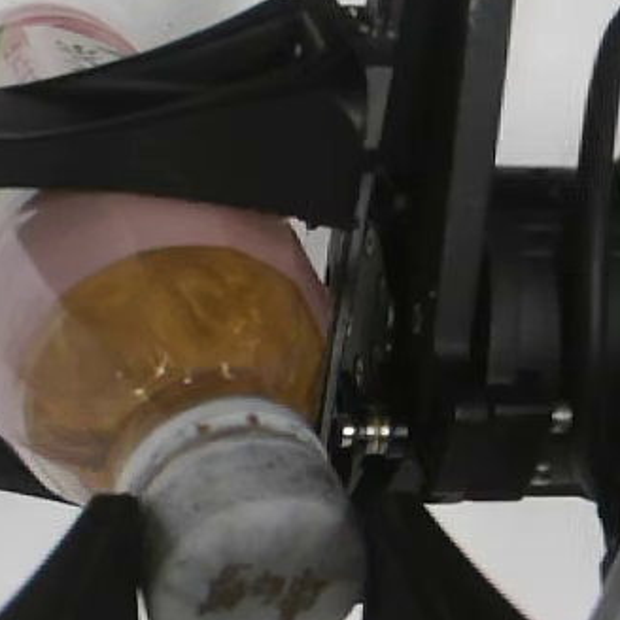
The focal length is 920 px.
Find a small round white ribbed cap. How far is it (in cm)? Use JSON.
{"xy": [244, 551], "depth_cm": 10.7}
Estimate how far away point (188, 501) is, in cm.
10.9
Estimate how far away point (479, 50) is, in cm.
13.5
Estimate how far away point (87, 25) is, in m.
0.272
